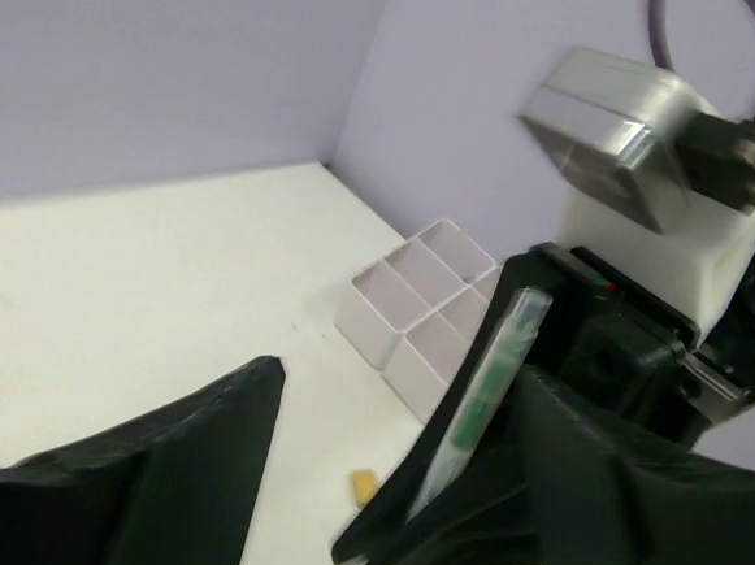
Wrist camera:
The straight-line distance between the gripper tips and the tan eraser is 372 millimetres.
